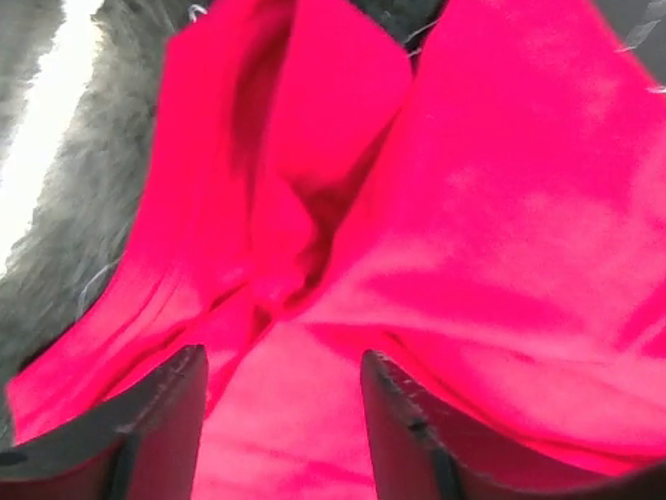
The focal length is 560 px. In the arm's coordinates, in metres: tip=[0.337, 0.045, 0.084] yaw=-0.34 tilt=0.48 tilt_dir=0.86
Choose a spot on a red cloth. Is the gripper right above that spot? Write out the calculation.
Red cloth: pixel (495, 217)
Where the gripper would land: (258, 286)
Gap right in the picture ≈ 0.094 m
Gap up in the picture ≈ 0.018 m
Picture right, in the arm's axes = (cos(yaw), sin(yaw)) = (cos(-0.34), sin(-0.34)) = (0.943, -0.333)
Picture up, in the arm's axes = (-sin(yaw), cos(yaw)) = (0.333, 0.943)
Move = gap right × picture right + gap up × picture up = 0.094 × (0.943, -0.333) + 0.018 × (0.333, 0.943) = (0.095, -0.014) m
Goal = tip + move = (0.337, 0.045) + (0.095, -0.014) = (0.432, 0.031) m
Length of the move = √(0.095² + (-0.014)²) = 0.096 m
Lined up (within 0.02 m)? 0.096 ≥ 0.02, so no
